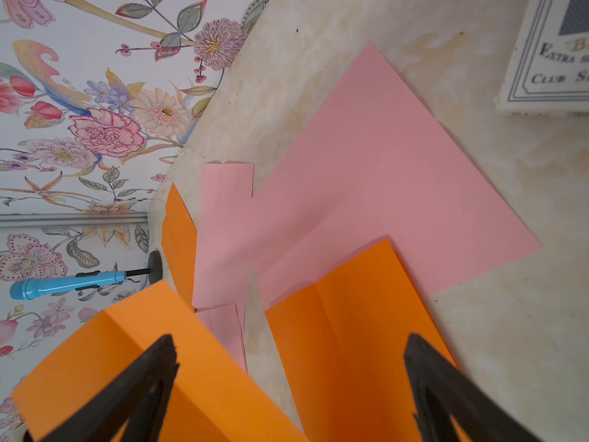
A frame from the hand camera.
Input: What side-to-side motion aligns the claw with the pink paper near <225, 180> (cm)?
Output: Roughly 12.2 centimetres left.
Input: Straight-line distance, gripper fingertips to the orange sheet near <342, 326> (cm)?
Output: It measures 17.7 centimetres.
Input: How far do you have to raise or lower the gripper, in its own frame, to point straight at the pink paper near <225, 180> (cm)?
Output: It's 6.6 centimetres down.
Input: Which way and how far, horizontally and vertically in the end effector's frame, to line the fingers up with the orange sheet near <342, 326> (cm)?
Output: You'd move 5.3 centimetres right and 12.3 centimetres down.
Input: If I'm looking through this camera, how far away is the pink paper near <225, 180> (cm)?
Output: Somewhere near 45.5 centimetres.
